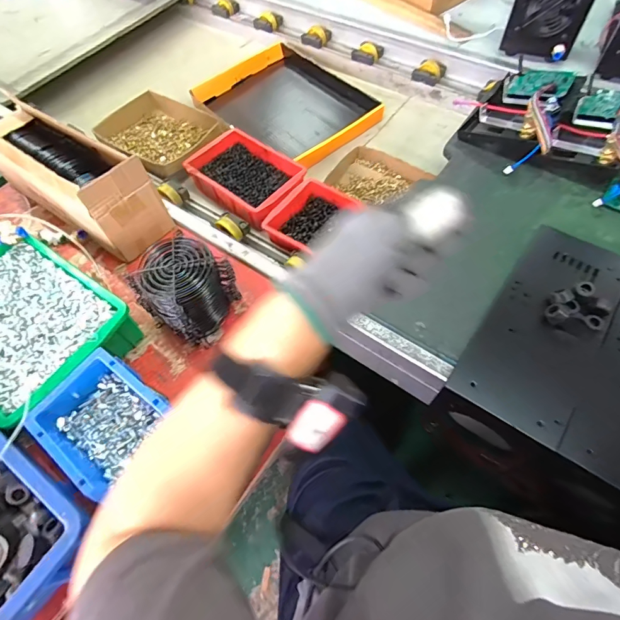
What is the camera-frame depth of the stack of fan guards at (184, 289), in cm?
50.0
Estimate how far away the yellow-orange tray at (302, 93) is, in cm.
86.1
